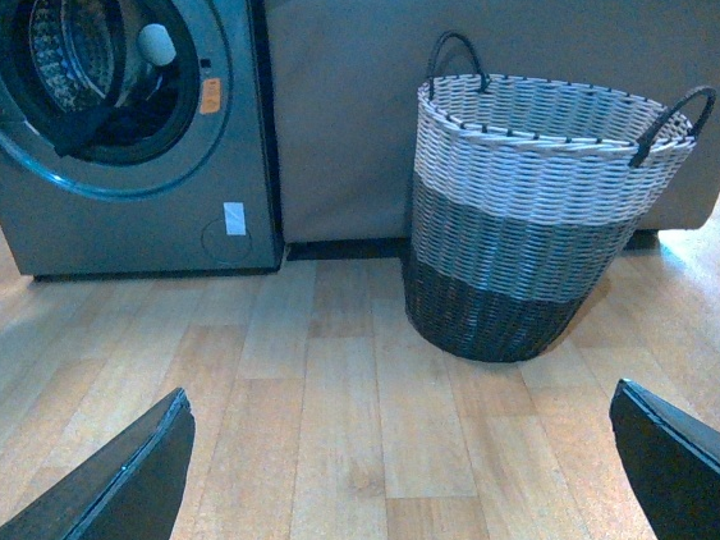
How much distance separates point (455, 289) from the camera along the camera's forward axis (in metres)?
0.869

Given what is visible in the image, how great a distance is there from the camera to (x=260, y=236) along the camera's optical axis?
1.092 meters

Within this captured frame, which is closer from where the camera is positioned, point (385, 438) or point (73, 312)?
point (385, 438)

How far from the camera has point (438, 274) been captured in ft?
2.905

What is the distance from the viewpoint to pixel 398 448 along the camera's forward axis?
30.04 inches

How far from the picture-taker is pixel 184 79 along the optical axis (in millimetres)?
923

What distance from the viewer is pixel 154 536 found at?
84 millimetres

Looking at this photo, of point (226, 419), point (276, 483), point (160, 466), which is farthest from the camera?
point (226, 419)

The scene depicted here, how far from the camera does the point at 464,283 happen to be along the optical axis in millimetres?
852

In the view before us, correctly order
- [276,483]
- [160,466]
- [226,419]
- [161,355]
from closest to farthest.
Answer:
[160,466], [276,483], [226,419], [161,355]

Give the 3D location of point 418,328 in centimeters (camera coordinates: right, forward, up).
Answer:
(11.3, 98.1, -11.2)

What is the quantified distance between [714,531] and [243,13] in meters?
0.972

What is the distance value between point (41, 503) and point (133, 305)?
108.9 centimetres

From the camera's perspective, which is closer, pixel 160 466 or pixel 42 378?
pixel 160 466

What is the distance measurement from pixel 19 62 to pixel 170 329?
0.553 metres

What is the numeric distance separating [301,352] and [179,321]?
0.272 metres

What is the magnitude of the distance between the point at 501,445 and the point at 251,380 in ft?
1.395

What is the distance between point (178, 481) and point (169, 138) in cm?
99.2

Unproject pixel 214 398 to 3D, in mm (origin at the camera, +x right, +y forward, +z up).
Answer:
(-244, 840, -216)

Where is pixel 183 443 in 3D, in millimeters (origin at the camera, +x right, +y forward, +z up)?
(-34, 95, -33)

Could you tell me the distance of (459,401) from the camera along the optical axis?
834 mm

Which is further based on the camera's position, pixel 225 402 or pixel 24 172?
pixel 24 172

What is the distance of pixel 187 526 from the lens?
0.622m
